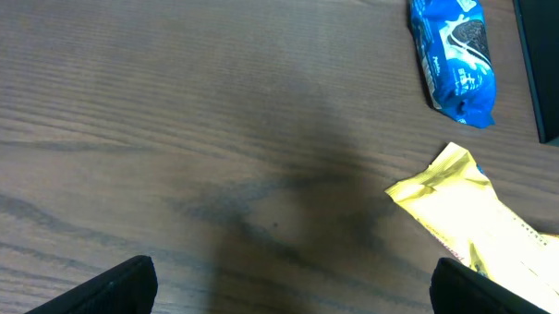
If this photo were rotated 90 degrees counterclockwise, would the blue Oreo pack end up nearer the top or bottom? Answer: top
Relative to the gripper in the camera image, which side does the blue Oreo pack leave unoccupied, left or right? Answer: left
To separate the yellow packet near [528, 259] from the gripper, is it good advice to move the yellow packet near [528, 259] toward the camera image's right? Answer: yes
